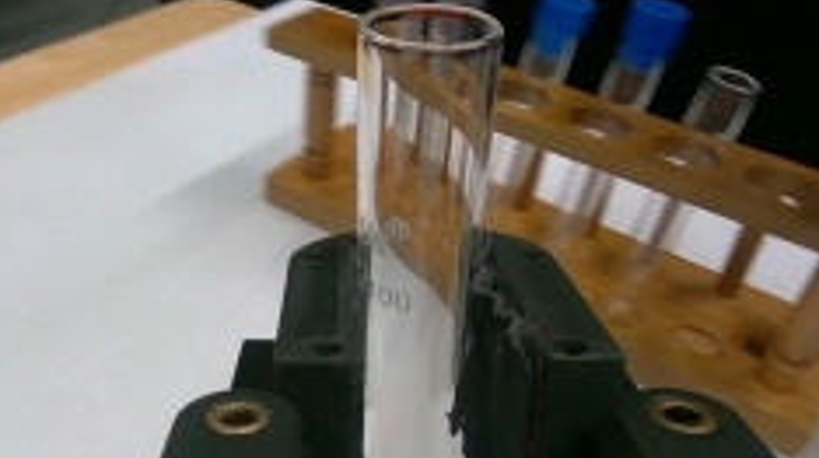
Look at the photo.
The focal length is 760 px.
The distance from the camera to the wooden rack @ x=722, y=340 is 283 mm.
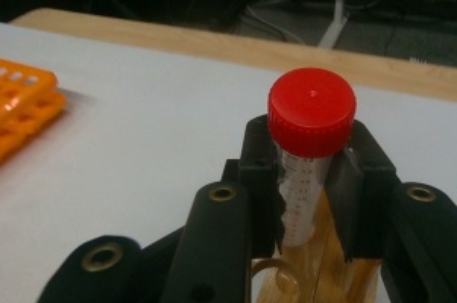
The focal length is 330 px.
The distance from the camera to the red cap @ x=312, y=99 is 77 mm.
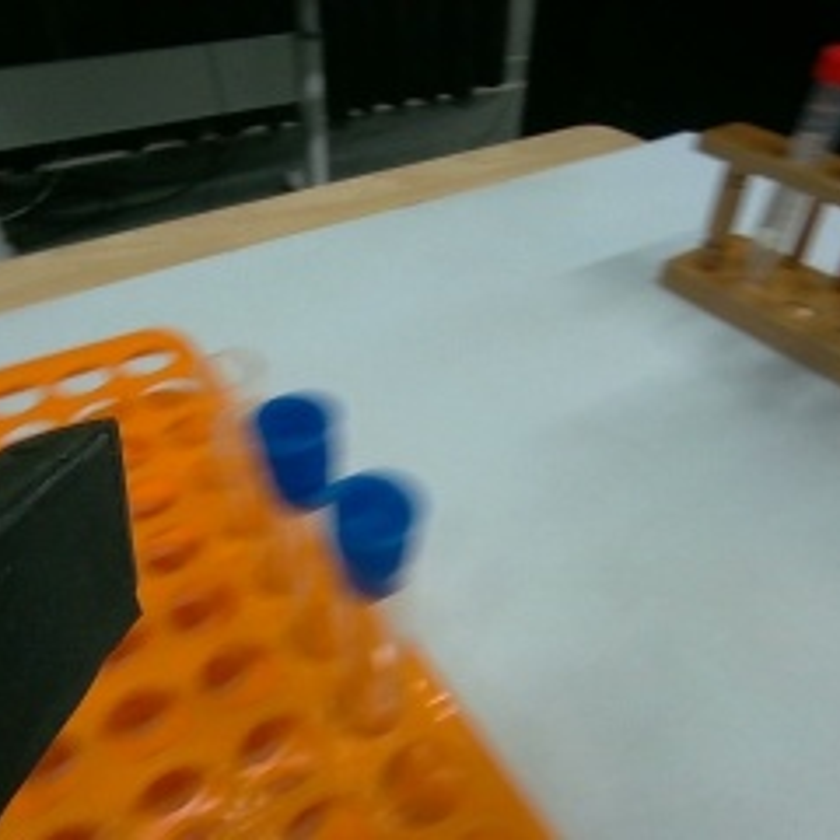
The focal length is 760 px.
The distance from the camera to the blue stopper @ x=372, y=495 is 131 mm.
